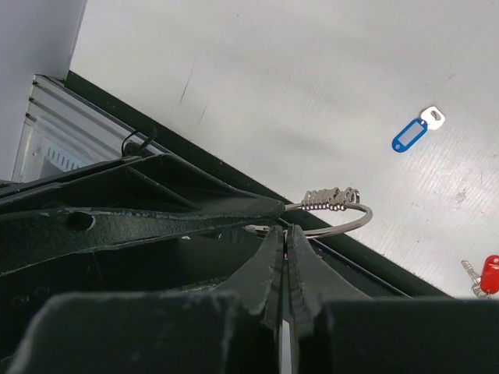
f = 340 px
With pixel columns counted from the left edge, is the centre column minus the blue-tagged key at (431, 120)'s column negative or positive? Negative
If the red key at (495, 262) were pushed sideways toward the image's nearest edge, would it go left or right? Right
In normalised coordinates running from -1 at the right edge to +1 at the left edge, is the red key at (495, 262)'s horizontal coordinate positive or negative? Negative
